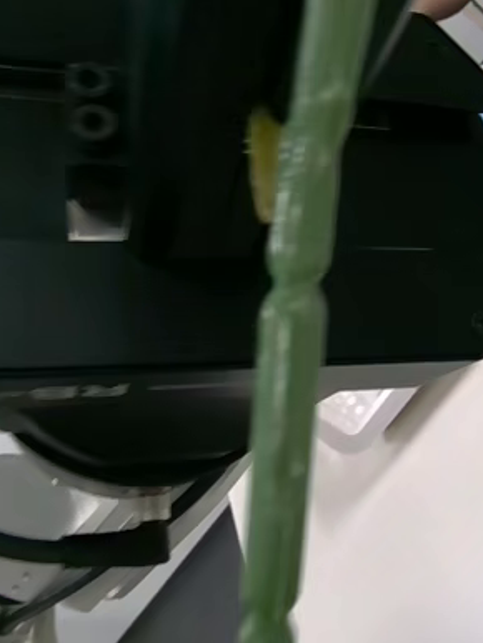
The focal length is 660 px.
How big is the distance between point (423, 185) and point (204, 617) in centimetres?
246.8

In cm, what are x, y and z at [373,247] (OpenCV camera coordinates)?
(2.2, -1.2, 10.7)

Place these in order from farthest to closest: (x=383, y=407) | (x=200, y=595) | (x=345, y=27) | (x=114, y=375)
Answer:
(x=200, y=595)
(x=383, y=407)
(x=114, y=375)
(x=345, y=27)

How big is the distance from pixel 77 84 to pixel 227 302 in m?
0.04

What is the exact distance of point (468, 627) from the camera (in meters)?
0.39

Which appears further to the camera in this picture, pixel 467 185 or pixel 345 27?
pixel 467 185

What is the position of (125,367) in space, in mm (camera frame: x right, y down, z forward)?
(-16, 6, 92)

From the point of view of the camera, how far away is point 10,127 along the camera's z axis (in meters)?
0.10

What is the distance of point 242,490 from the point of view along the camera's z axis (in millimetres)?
799

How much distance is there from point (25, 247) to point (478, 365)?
1.668 ft

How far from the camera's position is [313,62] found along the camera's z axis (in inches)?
2.69

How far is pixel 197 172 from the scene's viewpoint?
8.4 cm

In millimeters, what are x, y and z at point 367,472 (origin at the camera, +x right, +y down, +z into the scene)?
(117, 140, 591)

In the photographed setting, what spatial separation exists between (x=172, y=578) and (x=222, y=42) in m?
2.92

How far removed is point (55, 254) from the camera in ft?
0.31

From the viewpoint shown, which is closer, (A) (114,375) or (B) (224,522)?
(A) (114,375)

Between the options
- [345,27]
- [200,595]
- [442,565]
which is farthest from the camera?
[200,595]

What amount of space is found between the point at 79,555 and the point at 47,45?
11.8 centimetres

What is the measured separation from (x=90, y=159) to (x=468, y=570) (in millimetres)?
410

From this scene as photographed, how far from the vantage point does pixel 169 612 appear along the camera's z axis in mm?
2565

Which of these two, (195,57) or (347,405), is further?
(347,405)

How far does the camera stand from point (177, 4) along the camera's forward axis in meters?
0.07

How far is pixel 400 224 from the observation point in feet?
0.36
